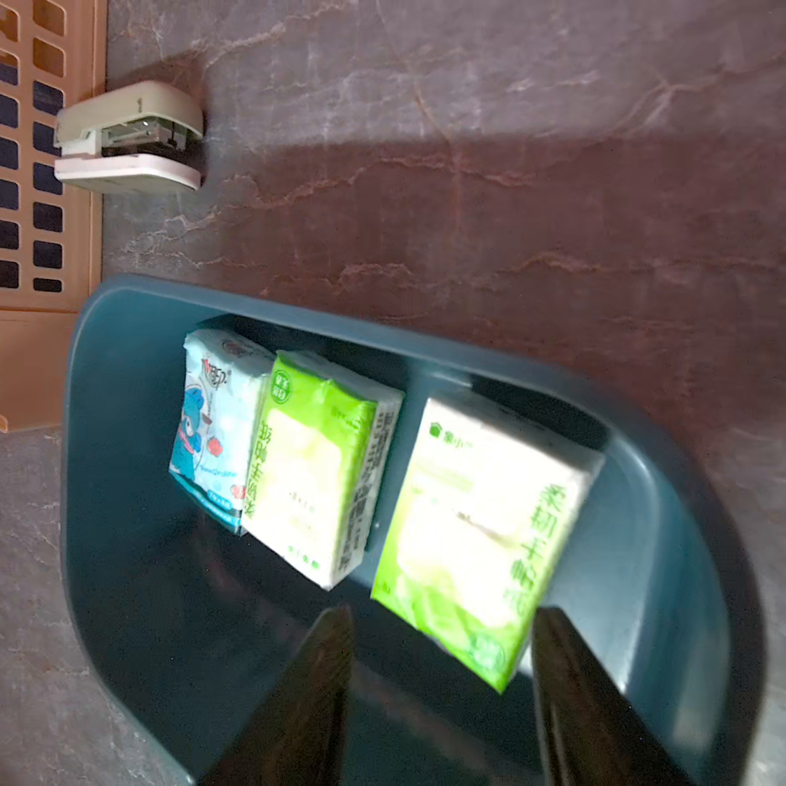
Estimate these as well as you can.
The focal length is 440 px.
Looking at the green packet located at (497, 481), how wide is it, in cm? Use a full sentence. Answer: The width of the green packet located at (497, 481) is 5.2 cm.
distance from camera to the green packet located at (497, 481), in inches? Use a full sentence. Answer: The camera sees the green packet located at (497, 481) at a depth of 5.2 in.
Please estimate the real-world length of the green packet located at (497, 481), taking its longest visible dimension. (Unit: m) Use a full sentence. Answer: In the real world, the longest dimension of the green packet located at (497, 481) is about 0.074 m.
